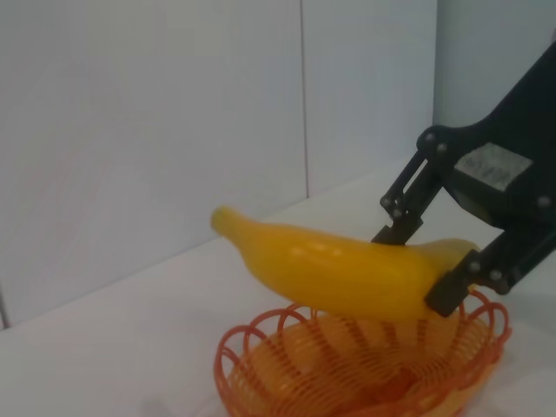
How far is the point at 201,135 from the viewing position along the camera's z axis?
52.4 centimetres

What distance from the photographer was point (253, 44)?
0.553m

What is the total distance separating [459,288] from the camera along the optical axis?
248 mm

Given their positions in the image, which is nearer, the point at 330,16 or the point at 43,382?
the point at 43,382

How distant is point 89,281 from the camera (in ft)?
1.519

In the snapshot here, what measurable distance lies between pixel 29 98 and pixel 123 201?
0.387ft

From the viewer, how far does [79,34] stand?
16.11 inches

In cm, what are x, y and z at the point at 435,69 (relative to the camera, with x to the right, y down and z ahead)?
(27.5, -23.7, 89.6)

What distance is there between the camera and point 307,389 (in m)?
0.309

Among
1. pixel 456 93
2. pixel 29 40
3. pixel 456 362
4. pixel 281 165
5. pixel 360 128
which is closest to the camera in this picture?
pixel 456 362

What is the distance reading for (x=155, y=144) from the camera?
1.586 feet

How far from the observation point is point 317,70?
64.6 centimetres

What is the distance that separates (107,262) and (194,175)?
0.120 meters

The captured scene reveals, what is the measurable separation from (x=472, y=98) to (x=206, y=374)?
708 millimetres

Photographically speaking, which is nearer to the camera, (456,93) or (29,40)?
(29,40)

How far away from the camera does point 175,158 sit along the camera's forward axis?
0.505 metres

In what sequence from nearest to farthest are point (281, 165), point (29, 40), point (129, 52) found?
point (29, 40)
point (129, 52)
point (281, 165)

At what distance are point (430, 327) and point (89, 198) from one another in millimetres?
287

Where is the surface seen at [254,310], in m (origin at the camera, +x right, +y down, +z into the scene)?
(-0.014, 0.080, 0.421)

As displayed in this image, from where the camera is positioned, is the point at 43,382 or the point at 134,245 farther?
the point at 134,245

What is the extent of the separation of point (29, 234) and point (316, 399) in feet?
0.839

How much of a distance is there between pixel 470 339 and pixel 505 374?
0.033 meters

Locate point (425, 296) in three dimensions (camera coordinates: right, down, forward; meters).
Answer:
(0.072, 0.041, 0.252)
